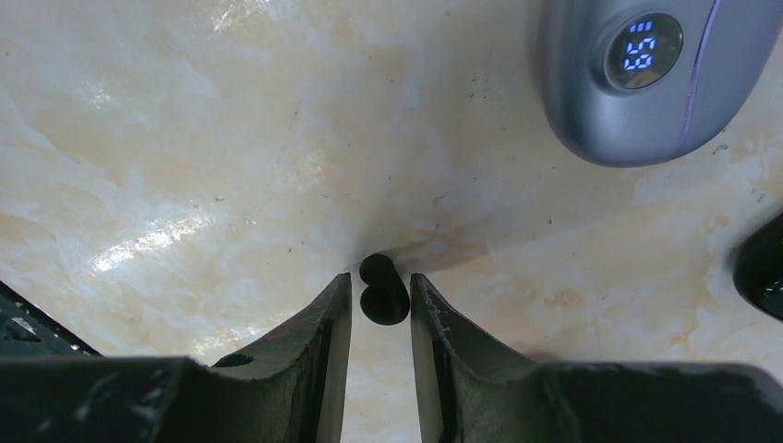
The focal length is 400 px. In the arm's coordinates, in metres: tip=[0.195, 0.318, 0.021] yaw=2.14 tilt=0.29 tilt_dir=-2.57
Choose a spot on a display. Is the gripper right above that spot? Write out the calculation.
Display: at (645, 50)
Where the gripper would land: (381, 279)
Error right in the picture ≈ 0.054 m
Error up in the picture ≈ 0.085 m
Picture right, in the arm's axes = (cos(yaw), sin(yaw)) = (cos(2.14), sin(2.14)) = (-0.539, 0.842)
Picture up, in the arm's axes = (-sin(yaw), cos(yaw)) = (-0.842, -0.539)
Move = error right * picture right + error up * picture up = 0.054 * (-0.539, 0.842) + 0.085 * (-0.842, -0.539) = (-0.101, 0.000) m
Goal = tip + move = (0.195, 0.318) + (-0.101, 0.000) = (0.094, 0.318) m
Distance to move = sqrt((-0.101)^2 + 0.000^2) = 0.101 m
Lined up (within 0.02 m)? 0.101 >= 0.02, so no
